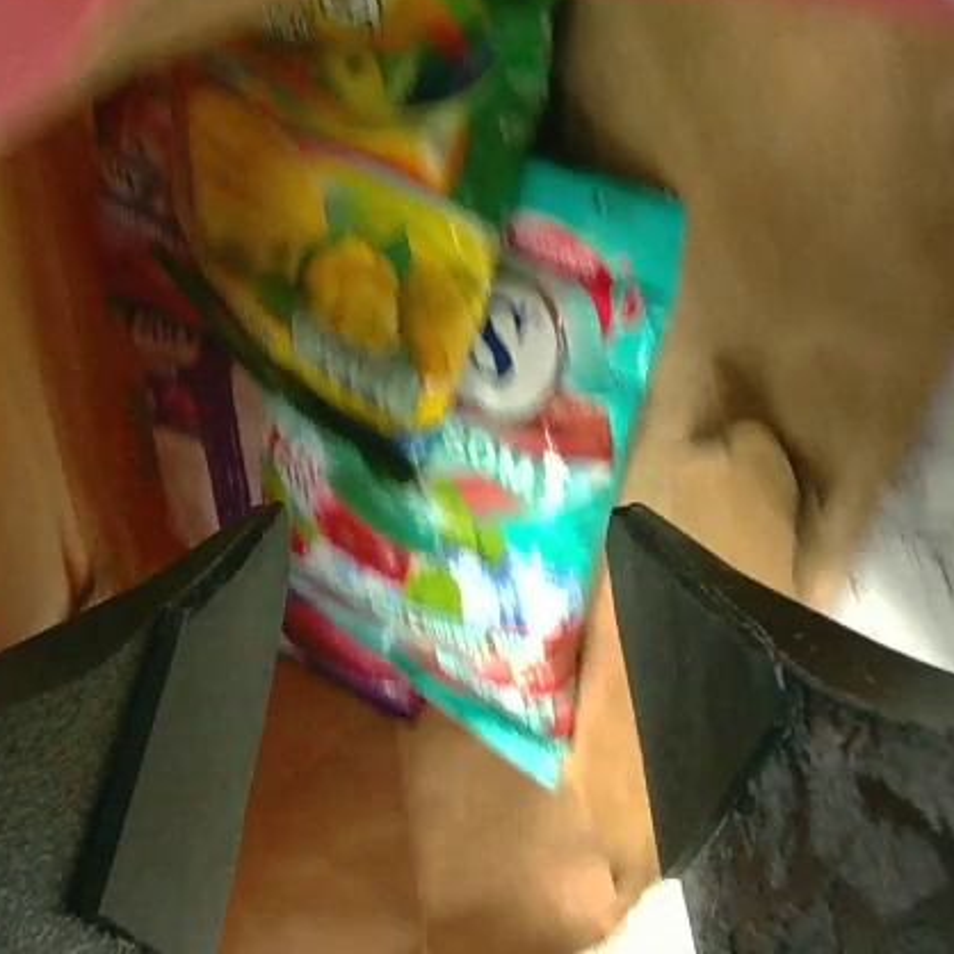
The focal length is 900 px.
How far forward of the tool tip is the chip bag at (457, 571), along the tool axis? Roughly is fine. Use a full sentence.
Along the gripper's pointing direction, the chip bag at (457, 571) lies ahead of the fingertips by 4 centimeters.
